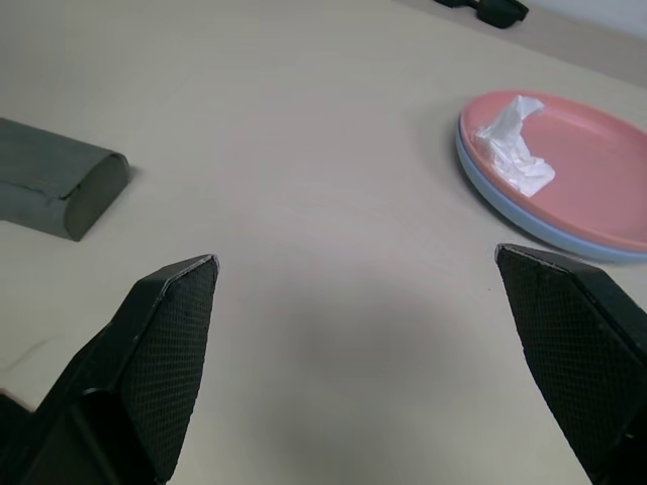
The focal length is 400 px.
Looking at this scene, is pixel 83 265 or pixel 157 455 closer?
pixel 157 455

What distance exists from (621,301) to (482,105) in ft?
1.084

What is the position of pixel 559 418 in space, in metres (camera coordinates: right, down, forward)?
(0.046, 0.034, 0.076)

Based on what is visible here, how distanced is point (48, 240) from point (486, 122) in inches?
13.84

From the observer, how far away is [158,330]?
6.7 centimetres

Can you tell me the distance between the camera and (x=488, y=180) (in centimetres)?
28.8

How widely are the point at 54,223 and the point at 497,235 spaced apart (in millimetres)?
283

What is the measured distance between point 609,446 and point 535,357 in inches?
0.93

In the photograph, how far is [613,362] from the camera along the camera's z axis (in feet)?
0.202

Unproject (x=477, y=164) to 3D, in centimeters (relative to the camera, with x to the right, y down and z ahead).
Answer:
(11.5, -5.6, 29.2)

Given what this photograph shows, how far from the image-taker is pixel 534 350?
85mm

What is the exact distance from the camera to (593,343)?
0.066m

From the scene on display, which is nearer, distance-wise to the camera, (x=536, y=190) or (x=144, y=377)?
(x=144, y=377)

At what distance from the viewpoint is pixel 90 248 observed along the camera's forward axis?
0.231 meters

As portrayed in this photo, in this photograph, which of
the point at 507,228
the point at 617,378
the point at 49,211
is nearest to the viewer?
the point at 617,378

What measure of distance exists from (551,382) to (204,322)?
74mm

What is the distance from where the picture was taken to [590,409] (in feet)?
0.219

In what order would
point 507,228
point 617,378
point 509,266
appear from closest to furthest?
point 617,378
point 509,266
point 507,228

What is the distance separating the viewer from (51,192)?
0.703 ft

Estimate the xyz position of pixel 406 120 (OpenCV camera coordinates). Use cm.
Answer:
(8.0, -11.1, 36.8)

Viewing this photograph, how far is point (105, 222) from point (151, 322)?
20.8cm

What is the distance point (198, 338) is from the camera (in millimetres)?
87

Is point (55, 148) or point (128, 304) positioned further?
point (55, 148)
